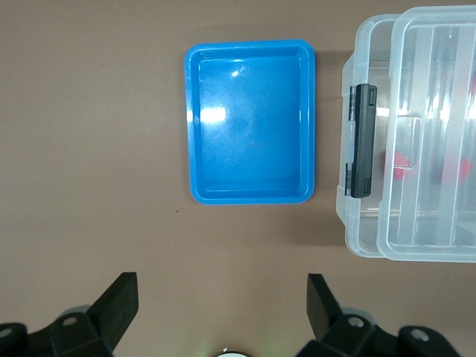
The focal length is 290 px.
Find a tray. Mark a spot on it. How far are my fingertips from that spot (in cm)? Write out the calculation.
Where the fingertips would meet: pixel (222, 290), depth ≈ 16.4 cm
Tray: pixel (194, 120), depth ≈ 60.9 cm
Ahead = object depth - fingertip depth = 60.9 - 16.4 = 44.5 cm
Right of the fingertips ≈ -8.6 cm
Down from the fingertips ≈ -19.2 cm
Straight-line distance = sqrt(ahead^2 + right^2 + down^2) = sqrt(44.5^2 + (-8.6)^2 + (-19.2)^2) = 49.2 cm
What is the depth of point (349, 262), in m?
0.66
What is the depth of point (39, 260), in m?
0.69
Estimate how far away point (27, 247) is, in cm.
68.8
